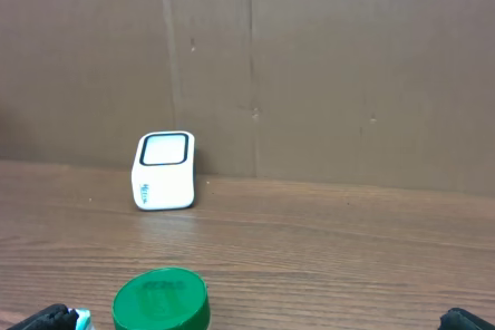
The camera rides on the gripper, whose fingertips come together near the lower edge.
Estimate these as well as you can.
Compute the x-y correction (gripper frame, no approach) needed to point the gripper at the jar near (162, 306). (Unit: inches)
2.8 left / 4.0 down

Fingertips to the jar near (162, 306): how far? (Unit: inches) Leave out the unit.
6.8

